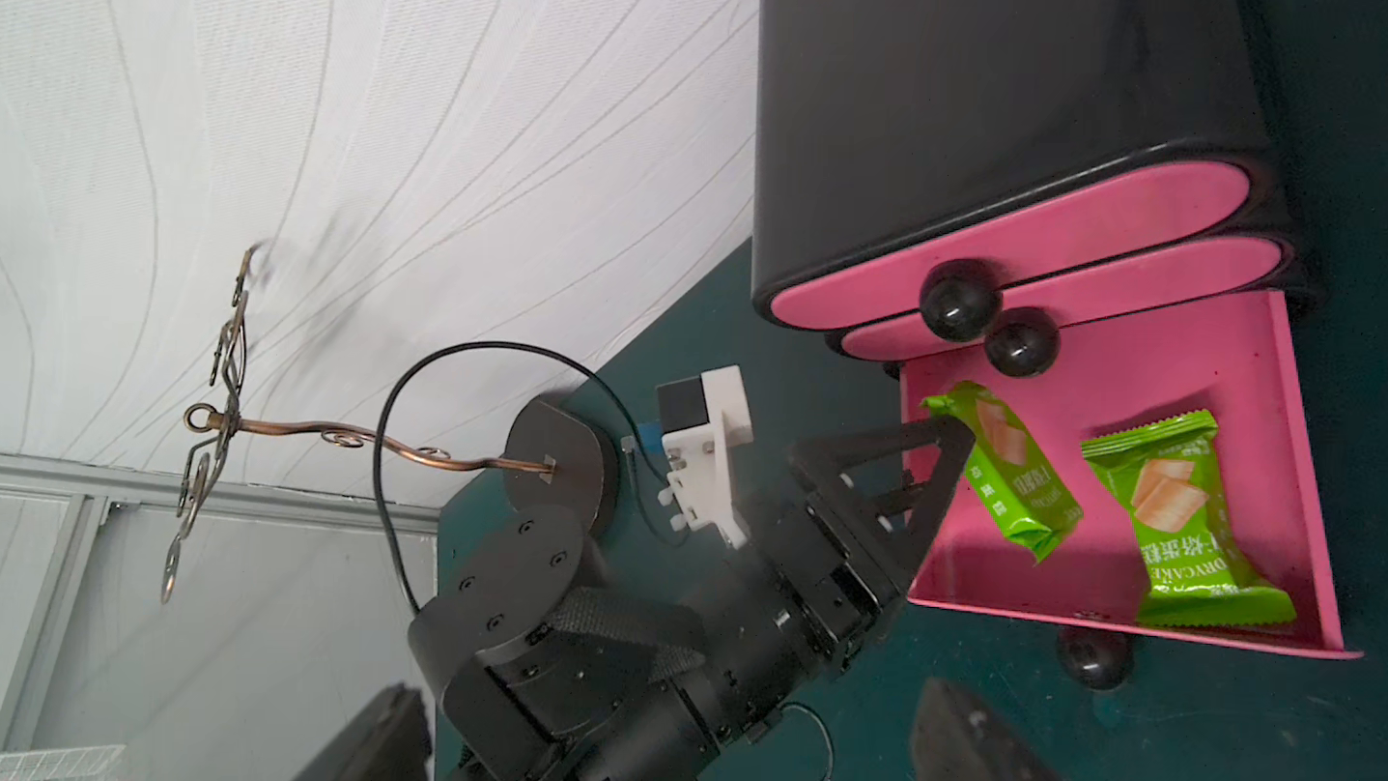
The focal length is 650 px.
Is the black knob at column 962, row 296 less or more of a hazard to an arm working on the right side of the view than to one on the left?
More.
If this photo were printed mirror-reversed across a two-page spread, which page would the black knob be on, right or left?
Left.
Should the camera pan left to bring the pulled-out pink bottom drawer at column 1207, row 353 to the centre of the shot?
No.
